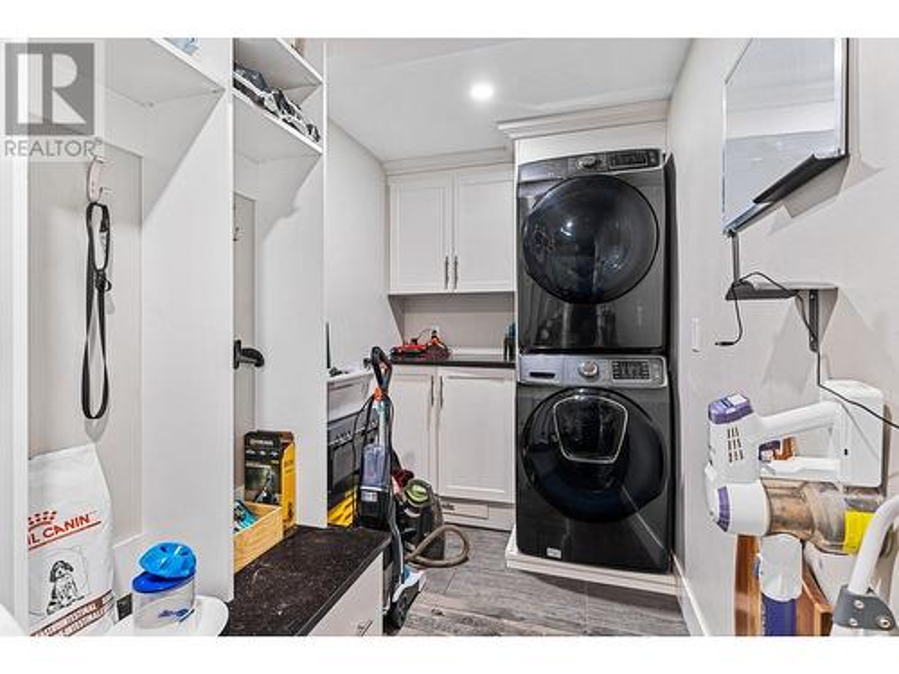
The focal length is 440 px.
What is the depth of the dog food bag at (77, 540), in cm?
85.4
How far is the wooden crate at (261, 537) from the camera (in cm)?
121.2
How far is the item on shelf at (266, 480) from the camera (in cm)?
134.3
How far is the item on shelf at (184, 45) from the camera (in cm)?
94.6
